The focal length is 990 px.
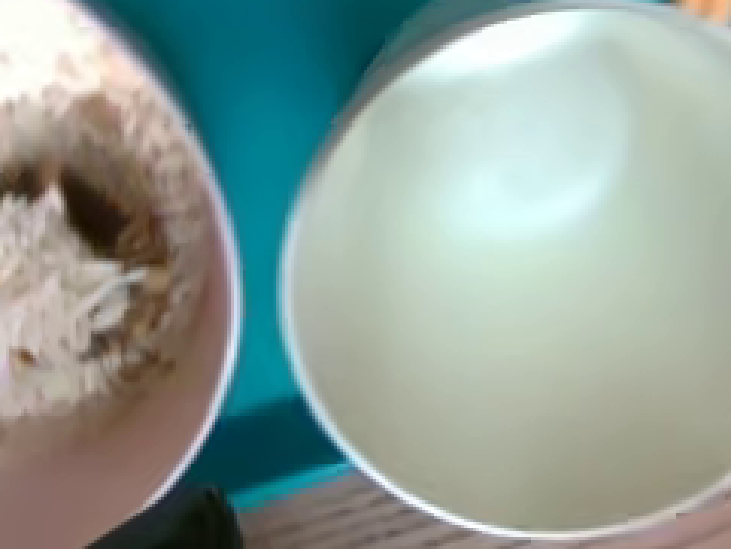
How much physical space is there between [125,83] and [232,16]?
0.028 meters

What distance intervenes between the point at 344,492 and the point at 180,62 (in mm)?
107

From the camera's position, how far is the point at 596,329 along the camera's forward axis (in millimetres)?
165

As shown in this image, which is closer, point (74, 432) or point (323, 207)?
point (323, 207)

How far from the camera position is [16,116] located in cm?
18.2

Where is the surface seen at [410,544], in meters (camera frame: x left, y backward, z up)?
(-0.012, -0.250, -0.066)

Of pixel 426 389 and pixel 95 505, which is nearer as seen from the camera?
pixel 426 389

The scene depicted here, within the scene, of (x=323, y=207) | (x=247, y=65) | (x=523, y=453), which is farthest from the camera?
(x=247, y=65)

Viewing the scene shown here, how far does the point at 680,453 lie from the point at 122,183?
0.341 feet

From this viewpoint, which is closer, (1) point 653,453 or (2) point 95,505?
(1) point 653,453

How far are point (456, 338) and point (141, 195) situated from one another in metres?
0.060

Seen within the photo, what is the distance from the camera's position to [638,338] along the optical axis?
0.522 ft

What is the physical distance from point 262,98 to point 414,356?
7.1cm

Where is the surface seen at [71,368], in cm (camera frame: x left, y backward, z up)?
(5.0, -19.1, -1.6)

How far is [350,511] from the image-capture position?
0.807ft

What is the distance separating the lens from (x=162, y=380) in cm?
19.2

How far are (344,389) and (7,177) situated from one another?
0.078 m

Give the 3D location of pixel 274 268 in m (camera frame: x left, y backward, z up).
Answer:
(0.018, -0.218, 0.002)

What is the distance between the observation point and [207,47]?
19.9cm

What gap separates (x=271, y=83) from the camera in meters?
0.201

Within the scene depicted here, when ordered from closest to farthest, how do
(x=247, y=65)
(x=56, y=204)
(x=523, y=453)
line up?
(x=523, y=453), (x=56, y=204), (x=247, y=65)

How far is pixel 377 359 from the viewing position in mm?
149

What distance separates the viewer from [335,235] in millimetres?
138
